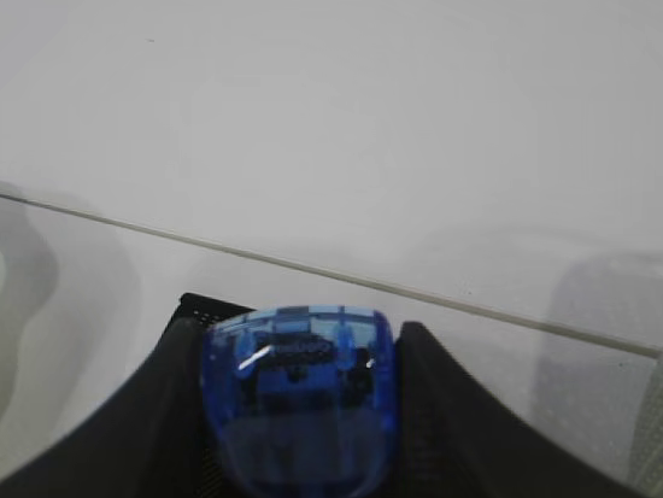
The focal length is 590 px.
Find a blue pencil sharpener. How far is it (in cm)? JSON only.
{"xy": [299, 399], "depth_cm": 10.5}
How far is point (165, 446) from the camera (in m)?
0.083
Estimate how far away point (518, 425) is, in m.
0.081
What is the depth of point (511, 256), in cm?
29.6
